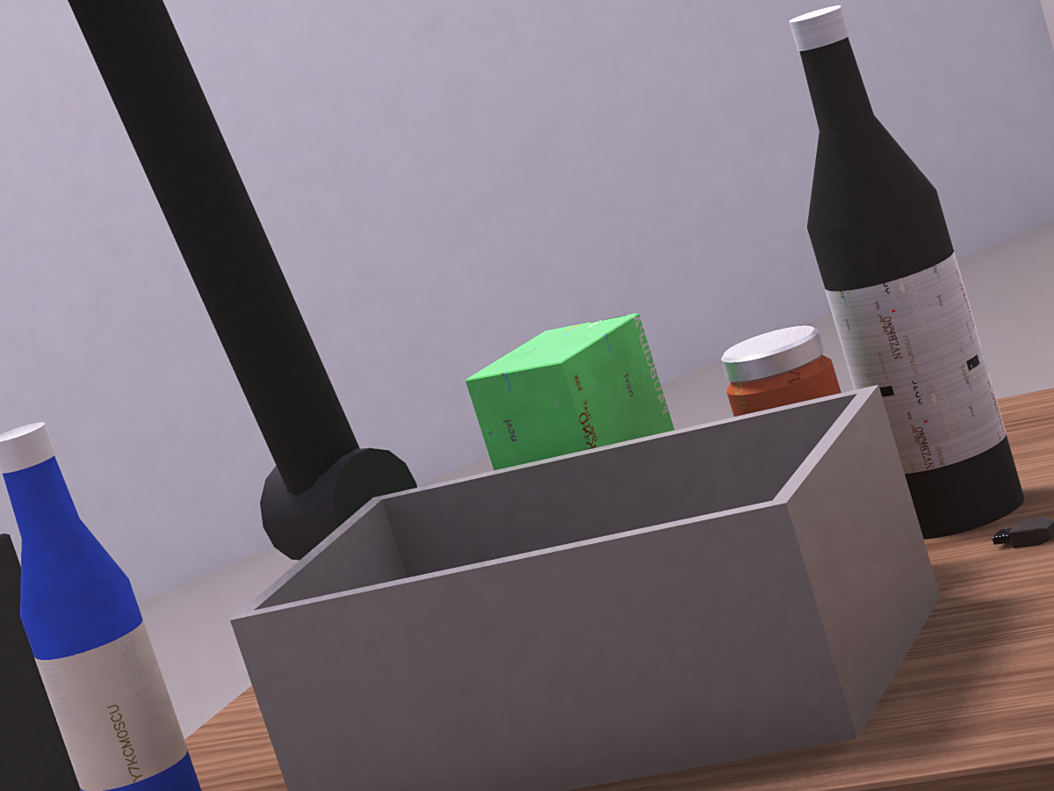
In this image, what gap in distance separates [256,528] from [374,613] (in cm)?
374.6

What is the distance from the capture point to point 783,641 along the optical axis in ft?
4.93

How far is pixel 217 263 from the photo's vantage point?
183.9 cm

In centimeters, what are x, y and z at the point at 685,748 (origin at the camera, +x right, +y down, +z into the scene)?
(7.7, 17.1, 153.6)

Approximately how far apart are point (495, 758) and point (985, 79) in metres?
4.50

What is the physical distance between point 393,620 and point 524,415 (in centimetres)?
22.3

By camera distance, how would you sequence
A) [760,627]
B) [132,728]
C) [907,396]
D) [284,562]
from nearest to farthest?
[760,627] → [132,728] → [907,396] → [284,562]

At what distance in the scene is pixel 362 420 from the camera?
537.4 cm

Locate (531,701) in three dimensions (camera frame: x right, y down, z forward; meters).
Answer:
(0.002, 0.150, 1.555)

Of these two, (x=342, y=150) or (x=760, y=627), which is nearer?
(x=760, y=627)

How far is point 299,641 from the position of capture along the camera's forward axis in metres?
1.59

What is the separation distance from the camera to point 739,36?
18.633 ft

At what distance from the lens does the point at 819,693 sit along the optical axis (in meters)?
1.50

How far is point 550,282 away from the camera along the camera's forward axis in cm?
552.6

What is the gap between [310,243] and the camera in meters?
5.32

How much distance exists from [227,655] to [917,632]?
123.06 inches

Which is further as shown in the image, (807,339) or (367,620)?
(807,339)
